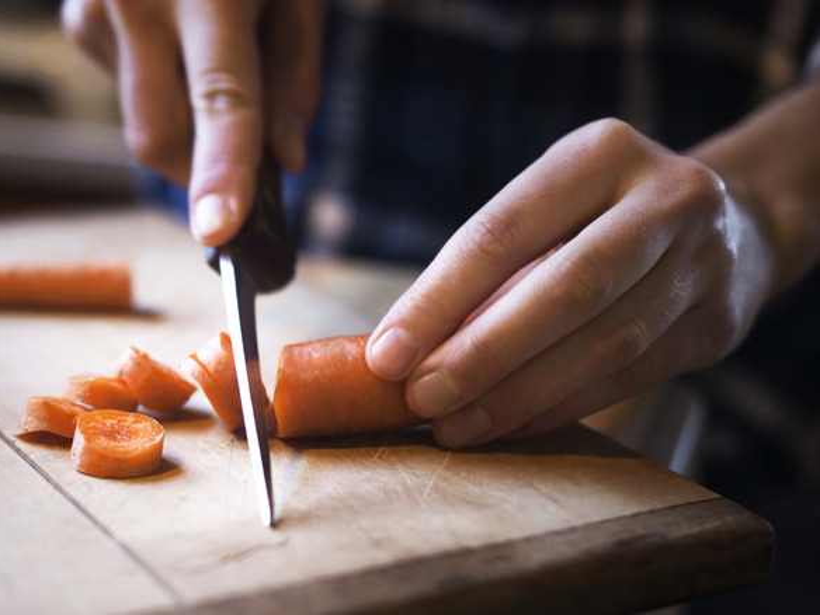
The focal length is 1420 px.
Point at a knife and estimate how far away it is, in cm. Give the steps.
Pixel: (240, 292)
Endpoints: (266, 152), (266, 525)
Size in pixels = 525 − 152 = 373 px
Actual size ≈ 9.6 cm
Depth = focal length × actual size ÷ size in pixels = 1420 × 9.6 ÷ 373 = 36.5 cm
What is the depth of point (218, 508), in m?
0.304
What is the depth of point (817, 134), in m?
0.392
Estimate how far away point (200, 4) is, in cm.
39.4
